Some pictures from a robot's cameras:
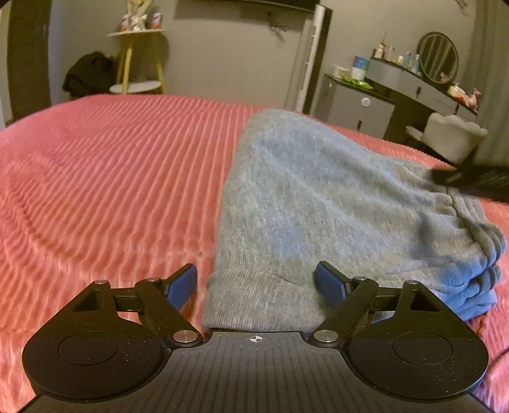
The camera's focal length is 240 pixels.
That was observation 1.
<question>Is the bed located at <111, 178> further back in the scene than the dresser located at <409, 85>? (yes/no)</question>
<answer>No</answer>
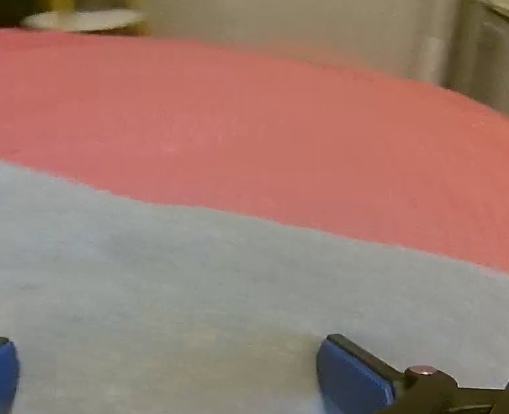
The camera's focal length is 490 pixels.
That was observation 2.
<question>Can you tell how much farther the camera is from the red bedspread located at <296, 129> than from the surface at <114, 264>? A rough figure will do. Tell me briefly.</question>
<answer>Depth difference is 155 mm.</answer>
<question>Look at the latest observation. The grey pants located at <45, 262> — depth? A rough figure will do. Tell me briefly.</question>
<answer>It's about 172 mm away.</answer>
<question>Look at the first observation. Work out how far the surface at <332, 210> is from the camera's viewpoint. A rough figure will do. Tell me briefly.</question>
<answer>Estimated at 187 mm.</answer>
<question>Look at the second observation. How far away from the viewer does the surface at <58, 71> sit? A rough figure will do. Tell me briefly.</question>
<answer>That's 395 mm.</answer>
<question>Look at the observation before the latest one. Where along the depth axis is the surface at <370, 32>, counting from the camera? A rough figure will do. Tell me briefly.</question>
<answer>About 1168 mm.</answer>
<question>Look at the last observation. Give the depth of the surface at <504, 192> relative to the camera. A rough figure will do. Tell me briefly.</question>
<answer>The depth is 296 mm.</answer>
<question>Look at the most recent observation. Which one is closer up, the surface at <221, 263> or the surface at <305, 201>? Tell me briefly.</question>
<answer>The surface at <221, 263> is in front.</answer>
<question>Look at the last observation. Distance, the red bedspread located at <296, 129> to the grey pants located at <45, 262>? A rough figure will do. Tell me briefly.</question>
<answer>About 204 mm, straight-line.</answer>
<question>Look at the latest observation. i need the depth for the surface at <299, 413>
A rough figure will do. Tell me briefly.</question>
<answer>134 mm or so.</answer>
